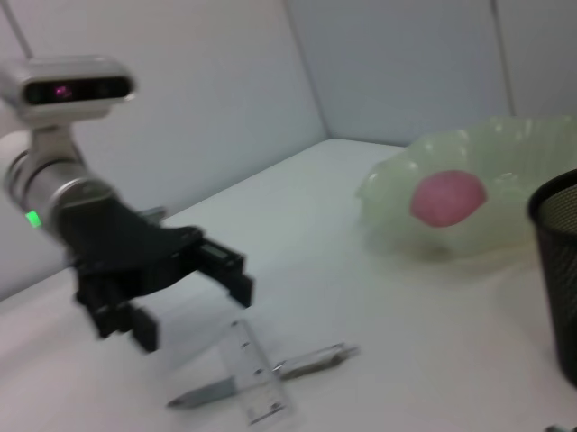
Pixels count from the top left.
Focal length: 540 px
How much distance separates the camera from the spot at x=100, y=27? (in centimetres) 75.6 centimetres
Give me the depth of the spot at x=544, y=151. (in centimetres) 53.0 centimetres
is the spot at x=425, y=320 nearer to camera compared to the spot at x=118, y=181
(yes/no) Yes
What's the depth to the spot at x=237, y=141? (in centimetres) 88.6 centimetres
please estimate depth for the spot at x=260, y=173
(in centimetres) 90.2 centimetres
Give the 3D distance separating the spot at x=100, y=27 and the spot at x=233, y=166. (in centimetres) 27.9 centimetres
